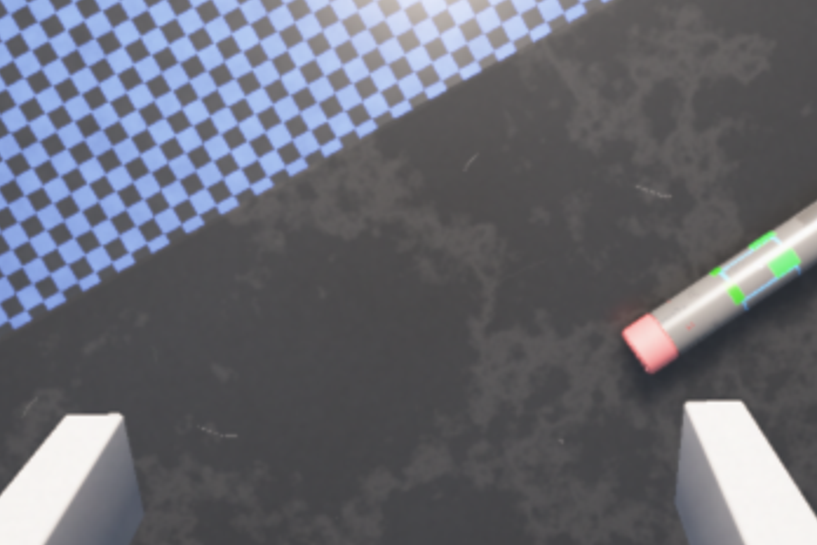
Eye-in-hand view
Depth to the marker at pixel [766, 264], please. Its depth is about 28.5 centimetres.
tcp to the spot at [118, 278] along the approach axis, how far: About 16.3 centimetres.
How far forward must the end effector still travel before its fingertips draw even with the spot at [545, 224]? I'd say 17.3 centimetres.
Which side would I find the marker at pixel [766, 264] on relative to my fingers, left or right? From what I can see, right.
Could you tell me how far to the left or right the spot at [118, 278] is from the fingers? Close to 12.0 centimetres left.
